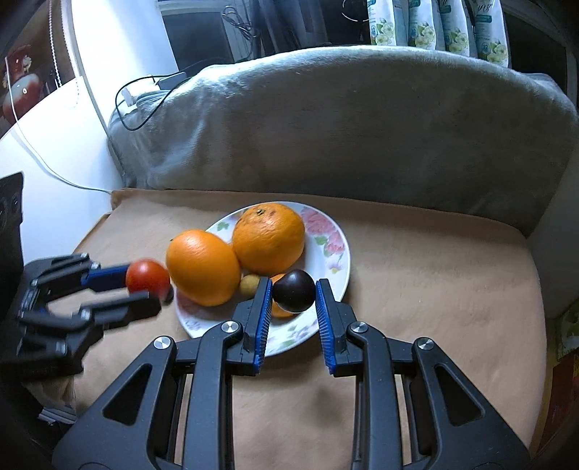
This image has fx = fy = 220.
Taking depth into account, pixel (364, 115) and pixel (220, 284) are 20.0 cm apart.
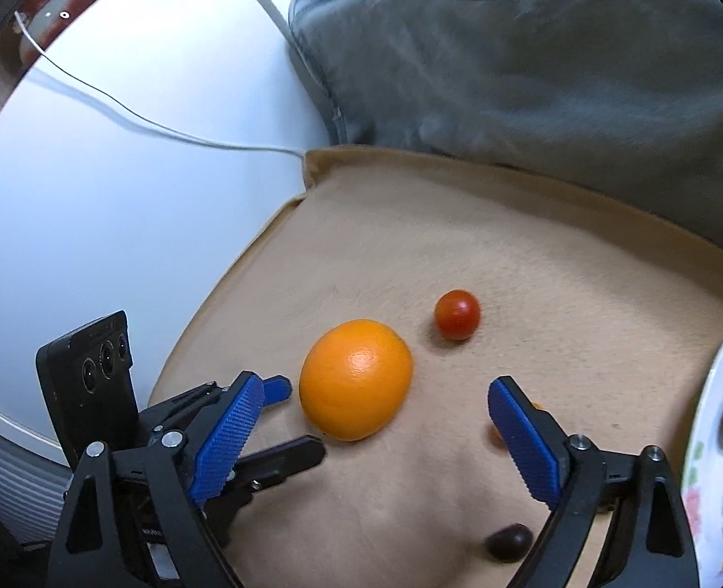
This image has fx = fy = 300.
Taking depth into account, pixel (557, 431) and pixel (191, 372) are 34.6 cm apart.
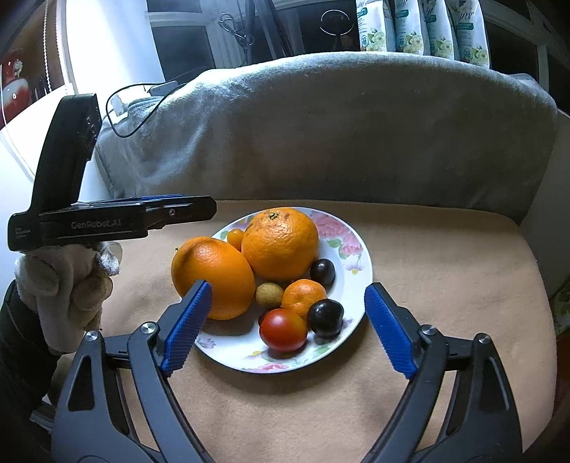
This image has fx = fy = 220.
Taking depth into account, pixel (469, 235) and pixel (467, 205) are 4.2 cm apart.
